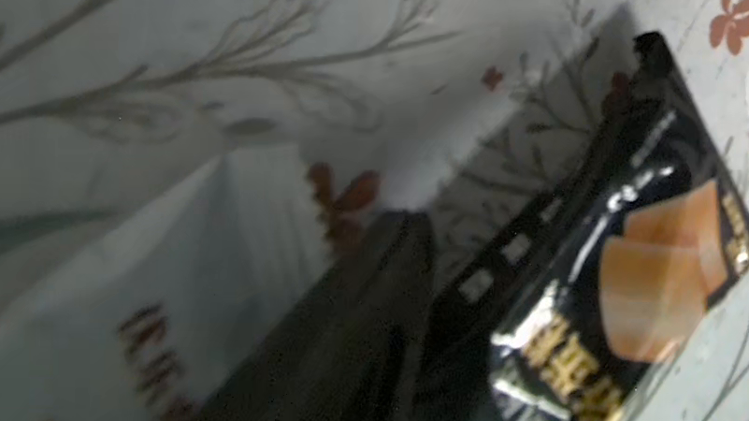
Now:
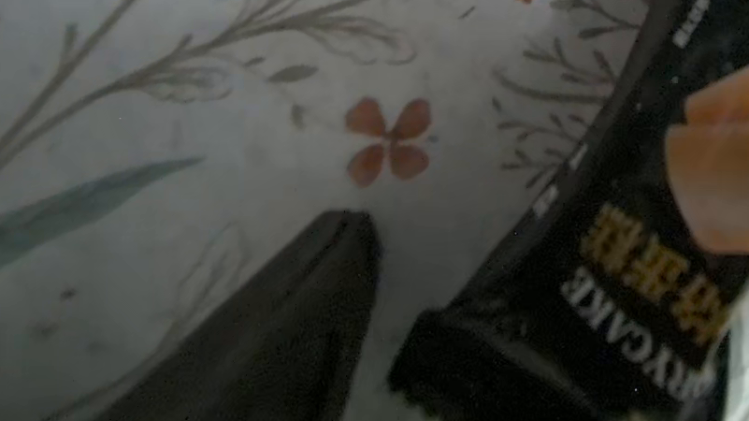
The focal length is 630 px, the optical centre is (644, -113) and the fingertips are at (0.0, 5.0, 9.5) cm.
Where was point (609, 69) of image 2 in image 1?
[541, 166]
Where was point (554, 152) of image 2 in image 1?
[478, 239]
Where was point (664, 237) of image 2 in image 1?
[583, 338]
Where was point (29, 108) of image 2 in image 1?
out of view
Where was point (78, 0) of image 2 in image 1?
out of view
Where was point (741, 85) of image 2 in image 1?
[668, 211]
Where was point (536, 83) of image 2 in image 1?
[479, 170]
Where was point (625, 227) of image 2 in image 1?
[553, 325]
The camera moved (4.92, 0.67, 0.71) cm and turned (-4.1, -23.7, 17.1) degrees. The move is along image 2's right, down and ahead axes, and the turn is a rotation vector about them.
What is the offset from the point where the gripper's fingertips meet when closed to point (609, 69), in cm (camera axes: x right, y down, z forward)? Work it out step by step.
Match in image 1: (541, 166)
Lens distortion: small
Without the rotation = (541, 166) rotated by (4.1, 23.7, -17.1) degrees = (884, 103)
Disparity in x = 884 - 609 = 275 px
Pixels from centre = 884 - 644 = 240 px
Depth = (focal length × move right - pixels from centre × move ahead) / disparity = (630 × 4.92 - 240 × 0.71) / 275 = (3099.6 - 170.4) / 275 = 2929.2 / 275 = 10.7 cm
Right of the camera ≈ -0.6 cm
Down from the camera ≈ 2.9 cm
Offset = (right, down, depth) - fingertips = (-0.6, 2.9, 10.7) - (0.0, 5.0, 9.5) = (-0.6, -2.1, 1.2) cm
Between the fingers? no
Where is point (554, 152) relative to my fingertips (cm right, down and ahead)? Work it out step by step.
Match in image 1: (478, 239)
Lens distortion: small
Without the rotation = (478, 239) rotated by (4.1, 23.7, -17.1) degrees = (842, 179)
Disparity in x = 842 - 554 = 288 px
Pixels from centre = 842 - 644 = 198 px
Depth = (focal length × move right - pixels from centre × move ahead) / disparity = (630 × 4.92 - 198 × 0.71) / 288 = (3099.6 - 140.58) / 288 = 2959.02 / 288 = 10.3 cm
Right of the camera ≈ -1.5 cm
Down from the camera ≈ 4.1 cm
Offset = (right, down, depth) - fingertips = (-1.5, 4.1, 10.3) - (0.0, 5.0, 9.5) = (-1.5, -0.9, 0.8) cm
Between the fingers? maybe
